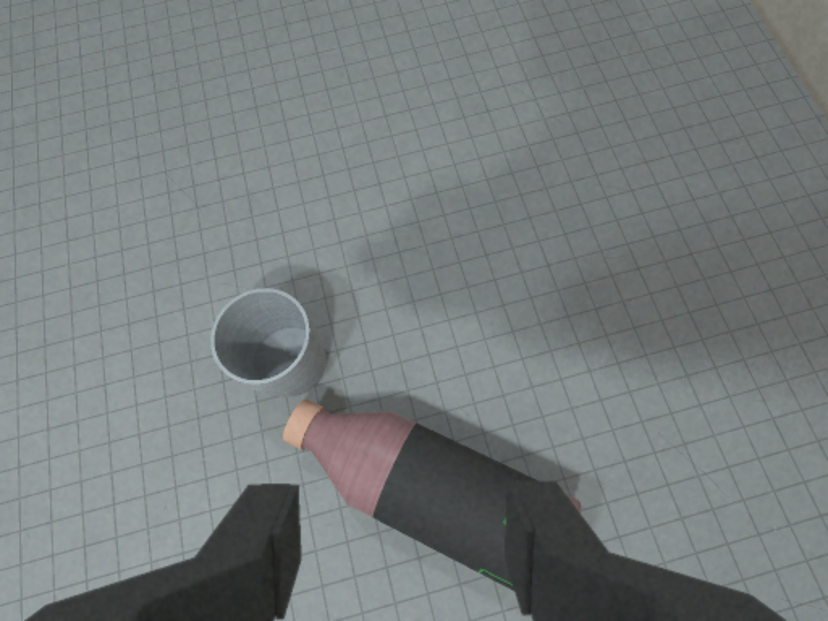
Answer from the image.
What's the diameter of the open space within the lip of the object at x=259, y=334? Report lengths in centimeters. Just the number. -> 5.6
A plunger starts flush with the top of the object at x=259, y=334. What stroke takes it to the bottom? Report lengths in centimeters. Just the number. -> 6.7
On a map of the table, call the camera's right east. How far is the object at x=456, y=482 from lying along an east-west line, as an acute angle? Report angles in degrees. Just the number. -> 25
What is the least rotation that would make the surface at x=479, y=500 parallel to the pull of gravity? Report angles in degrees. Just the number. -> 81
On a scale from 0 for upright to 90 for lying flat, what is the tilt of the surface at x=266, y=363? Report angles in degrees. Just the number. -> 89
